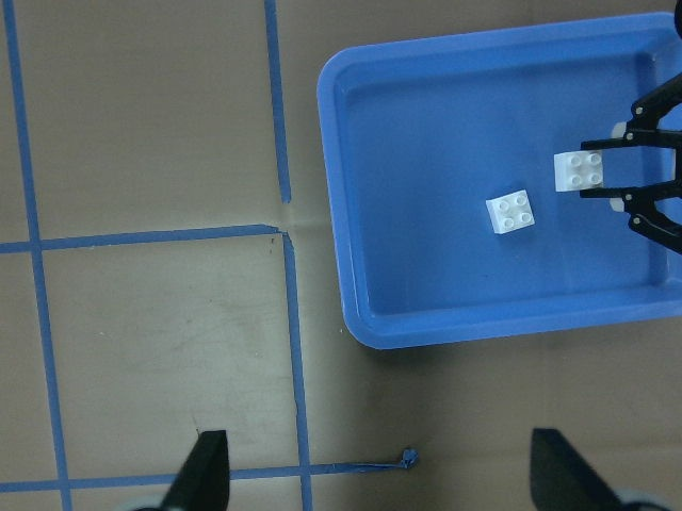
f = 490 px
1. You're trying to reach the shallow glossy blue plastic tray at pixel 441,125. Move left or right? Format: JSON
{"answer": "right"}
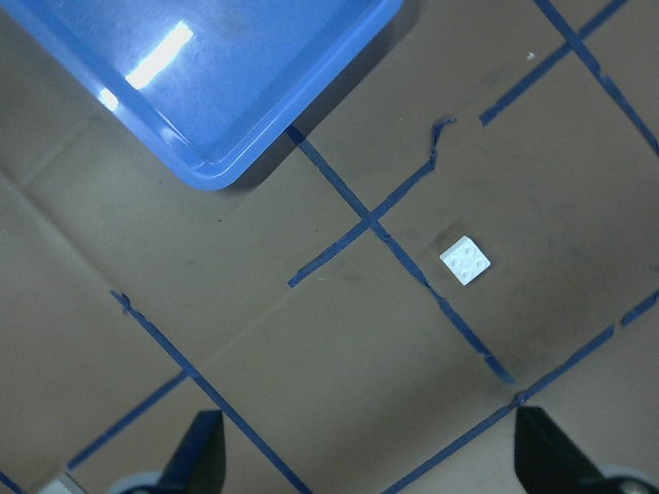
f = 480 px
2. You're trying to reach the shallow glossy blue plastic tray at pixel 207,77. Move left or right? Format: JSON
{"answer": "left"}
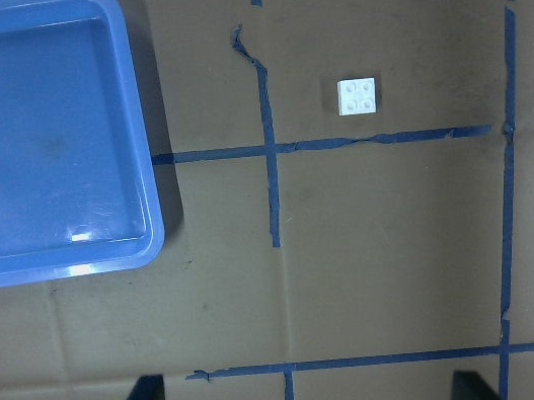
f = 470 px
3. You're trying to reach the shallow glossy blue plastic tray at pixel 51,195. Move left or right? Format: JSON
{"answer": "left"}
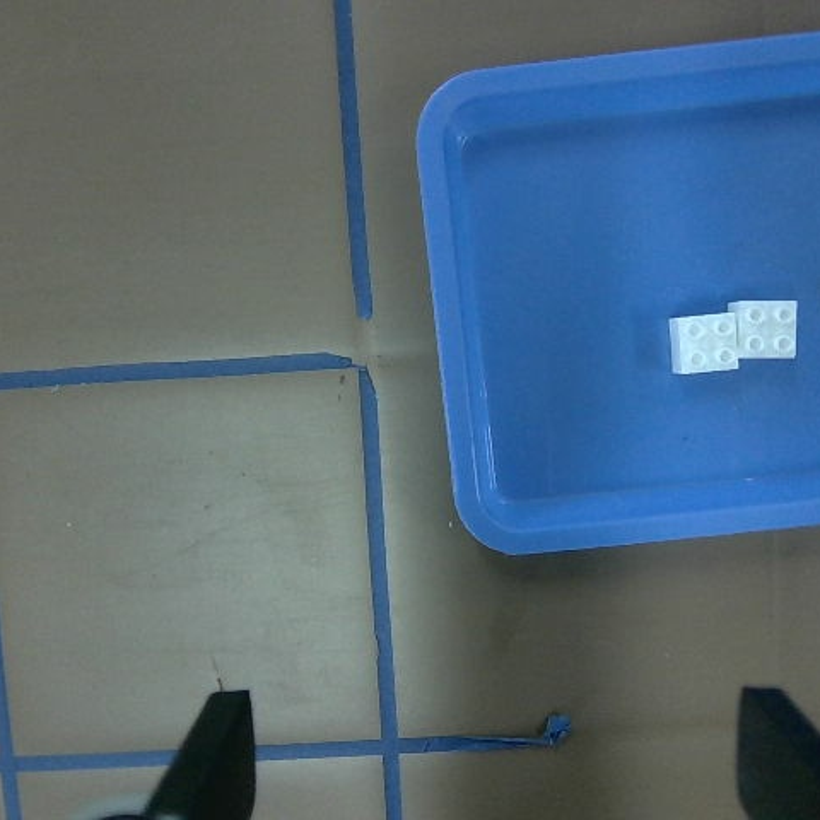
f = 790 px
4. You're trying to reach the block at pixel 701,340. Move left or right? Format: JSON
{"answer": "right"}
